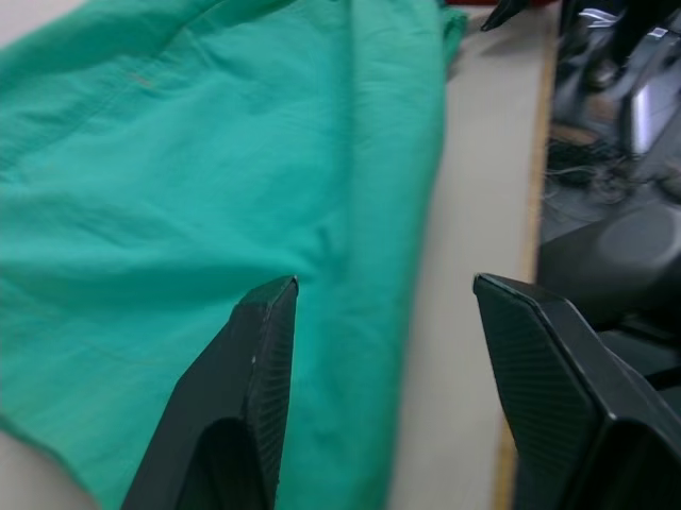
Q1. In three-dimensional space, how far apart are the spot at (234, 132) and the spot at (186, 293) in cm? Reply in plain English.
A1. The direct distance between the spot at (234, 132) and the spot at (186, 293) works out to 8.5 cm.

Q2. Could you tell me how far apart the spot at (156, 136) and the spot at (182, 406) really are in cm? Reply in plain English.
A2. The Euclidean distance from the spot at (156, 136) to the spot at (182, 406) measures 16.0 cm.

Q3. I want the one farther from the camera, the spot at (182, 406) or the spot at (71, 122). Reply in plain English.
A3. Ranking the spot at (182, 406) and the spot at (71, 122) by depth, the farther comes out as the spot at (71, 122).

Q4. From the camera, how far is the spot at (186, 293) in cm? Reply in plain English.
A4. The depth of the spot at (186, 293) is 13.8 cm.

Q5. Does the spot at (238, 27) appear deeper in the image than the spot at (234, 132)?
A5. yep

